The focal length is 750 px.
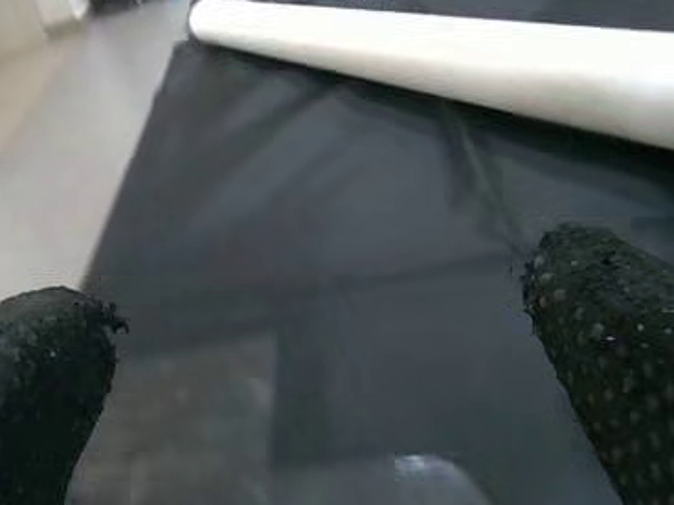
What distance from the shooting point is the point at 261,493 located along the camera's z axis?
17.9 centimetres

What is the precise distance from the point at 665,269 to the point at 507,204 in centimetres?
17.1

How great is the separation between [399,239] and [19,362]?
0.612 ft

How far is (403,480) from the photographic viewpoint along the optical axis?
6.89 inches

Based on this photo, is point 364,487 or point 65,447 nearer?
point 65,447

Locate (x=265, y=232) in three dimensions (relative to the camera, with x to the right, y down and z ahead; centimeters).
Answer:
(-2.6, -0.7, 27.3)

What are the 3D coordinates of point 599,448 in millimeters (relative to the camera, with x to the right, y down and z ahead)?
(30, 23, 89)

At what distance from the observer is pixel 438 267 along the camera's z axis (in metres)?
0.237

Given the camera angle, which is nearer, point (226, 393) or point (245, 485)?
point (245, 485)

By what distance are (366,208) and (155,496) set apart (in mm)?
129

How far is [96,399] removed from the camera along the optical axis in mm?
97

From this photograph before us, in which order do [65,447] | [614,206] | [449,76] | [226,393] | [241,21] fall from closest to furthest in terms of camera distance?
[65,447], [226,393], [614,206], [449,76], [241,21]

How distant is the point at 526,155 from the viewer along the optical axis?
27.8cm

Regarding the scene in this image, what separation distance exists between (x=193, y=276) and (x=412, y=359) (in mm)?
90

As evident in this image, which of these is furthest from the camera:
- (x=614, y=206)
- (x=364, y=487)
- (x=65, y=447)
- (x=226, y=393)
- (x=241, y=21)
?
(x=241, y=21)

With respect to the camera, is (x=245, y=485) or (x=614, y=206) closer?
(x=245, y=485)

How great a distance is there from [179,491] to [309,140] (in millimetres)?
179

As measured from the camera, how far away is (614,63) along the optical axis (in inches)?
9.84

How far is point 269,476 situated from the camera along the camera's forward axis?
183mm

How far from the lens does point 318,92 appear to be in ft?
1.194

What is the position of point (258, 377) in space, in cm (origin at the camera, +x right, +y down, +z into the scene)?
(-2.3, 3.6, 21.2)

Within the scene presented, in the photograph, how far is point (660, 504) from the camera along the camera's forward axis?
7.6 centimetres

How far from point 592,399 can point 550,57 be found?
20.4 cm
